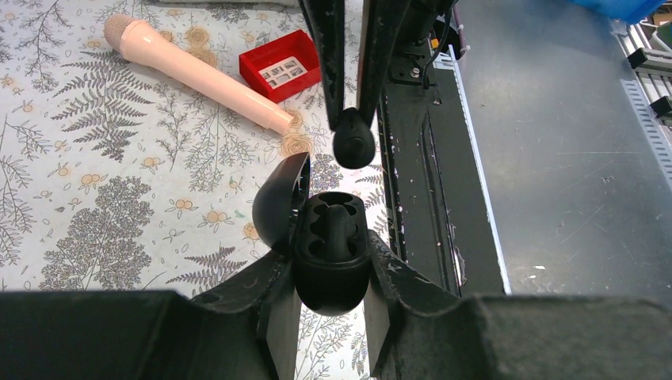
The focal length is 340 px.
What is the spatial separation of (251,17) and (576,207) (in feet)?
1.744

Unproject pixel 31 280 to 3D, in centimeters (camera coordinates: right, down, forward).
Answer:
(-27.6, 7.9, 30.4)

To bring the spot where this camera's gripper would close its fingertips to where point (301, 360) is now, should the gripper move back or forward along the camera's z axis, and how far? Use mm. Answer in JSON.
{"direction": "forward", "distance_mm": 178}

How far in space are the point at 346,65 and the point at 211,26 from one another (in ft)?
0.627

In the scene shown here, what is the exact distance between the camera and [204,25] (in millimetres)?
459

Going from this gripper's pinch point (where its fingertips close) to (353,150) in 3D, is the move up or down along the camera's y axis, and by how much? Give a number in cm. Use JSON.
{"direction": "up", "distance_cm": 3.4}

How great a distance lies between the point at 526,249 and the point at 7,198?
0.571 m

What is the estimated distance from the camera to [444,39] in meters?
0.549

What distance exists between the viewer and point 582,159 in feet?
1.683

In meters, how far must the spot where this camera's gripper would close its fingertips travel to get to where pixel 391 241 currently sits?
0.258

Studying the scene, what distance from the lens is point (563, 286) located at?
1.378 feet

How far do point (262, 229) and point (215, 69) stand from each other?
14.04 inches

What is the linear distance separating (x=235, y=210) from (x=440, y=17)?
0.452 m

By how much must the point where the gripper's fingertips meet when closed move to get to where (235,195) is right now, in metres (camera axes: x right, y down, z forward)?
(-0.110, -0.016, 0.227)

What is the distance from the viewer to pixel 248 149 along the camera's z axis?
0.402m

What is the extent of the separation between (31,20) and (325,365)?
1.711ft

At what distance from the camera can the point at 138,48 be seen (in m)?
0.381

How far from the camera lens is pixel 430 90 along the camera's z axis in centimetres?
49.7

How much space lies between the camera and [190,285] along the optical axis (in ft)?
1.088

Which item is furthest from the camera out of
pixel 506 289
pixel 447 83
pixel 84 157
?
pixel 447 83

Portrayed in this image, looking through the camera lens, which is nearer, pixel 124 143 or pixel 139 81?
pixel 124 143

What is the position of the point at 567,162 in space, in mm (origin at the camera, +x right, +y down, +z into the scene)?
(343, -46, 503)

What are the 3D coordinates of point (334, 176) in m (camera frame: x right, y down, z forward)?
(-0.004, -0.021, 0.413)

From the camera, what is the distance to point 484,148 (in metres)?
0.478

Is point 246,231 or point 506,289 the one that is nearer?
point 246,231

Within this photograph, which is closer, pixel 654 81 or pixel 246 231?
pixel 246 231

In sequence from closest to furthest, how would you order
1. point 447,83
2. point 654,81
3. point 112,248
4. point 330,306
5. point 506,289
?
point 330,306
point 112,248
point 506,289
point 447,83
point 654,81
